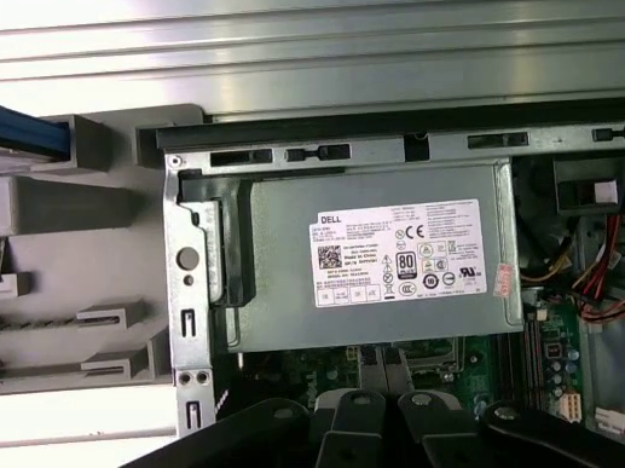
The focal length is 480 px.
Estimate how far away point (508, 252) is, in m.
0.216
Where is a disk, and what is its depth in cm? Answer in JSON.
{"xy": [12, 133], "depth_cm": 27.9}
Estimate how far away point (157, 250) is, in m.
0.366
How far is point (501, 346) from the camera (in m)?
0.351
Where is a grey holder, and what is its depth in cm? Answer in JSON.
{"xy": [46, 208], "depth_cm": 25.5}
